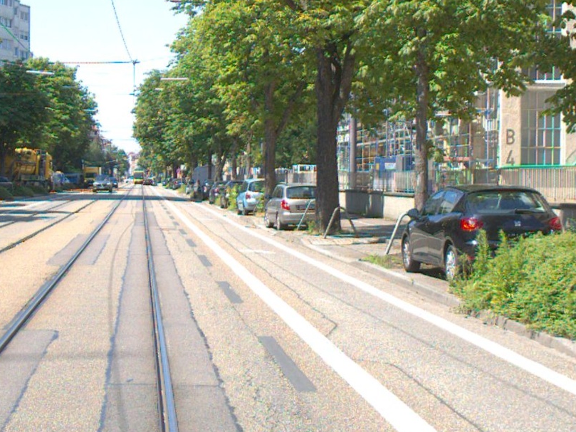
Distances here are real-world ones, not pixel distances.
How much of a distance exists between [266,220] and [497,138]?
13.3m

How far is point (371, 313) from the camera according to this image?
13.6m

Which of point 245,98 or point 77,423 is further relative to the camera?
point 245,98

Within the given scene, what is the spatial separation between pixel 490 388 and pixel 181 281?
8535mm

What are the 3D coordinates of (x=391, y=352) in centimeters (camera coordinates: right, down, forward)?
(92, 117, 1057)

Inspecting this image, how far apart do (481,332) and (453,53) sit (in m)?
16.5

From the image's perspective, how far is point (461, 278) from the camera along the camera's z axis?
15986mm

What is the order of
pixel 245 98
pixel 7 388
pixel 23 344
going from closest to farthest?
1. pixel 7 388
2. pixel 23 344
3. pixel 245 98

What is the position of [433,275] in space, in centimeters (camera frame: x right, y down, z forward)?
(233, 90, 1894)

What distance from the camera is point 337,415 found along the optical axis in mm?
7498

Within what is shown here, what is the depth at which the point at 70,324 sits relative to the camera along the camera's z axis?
11542 millimetres

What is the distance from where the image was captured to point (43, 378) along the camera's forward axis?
337 inches

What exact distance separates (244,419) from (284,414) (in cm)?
27

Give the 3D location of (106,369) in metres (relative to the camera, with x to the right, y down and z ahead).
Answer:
(-1.45, 1.17, 9.10)

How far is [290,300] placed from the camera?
48.4ft

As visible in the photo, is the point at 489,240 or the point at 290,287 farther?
the point at 290,287

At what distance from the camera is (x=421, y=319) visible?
1334 cm

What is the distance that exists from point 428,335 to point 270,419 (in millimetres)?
4856

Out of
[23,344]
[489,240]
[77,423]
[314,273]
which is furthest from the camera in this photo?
[314,273]

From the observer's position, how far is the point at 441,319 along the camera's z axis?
44.5 feet

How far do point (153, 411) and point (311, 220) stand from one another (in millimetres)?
24996

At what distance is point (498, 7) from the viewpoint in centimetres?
1897

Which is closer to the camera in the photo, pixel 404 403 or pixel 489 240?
pixel 404 403
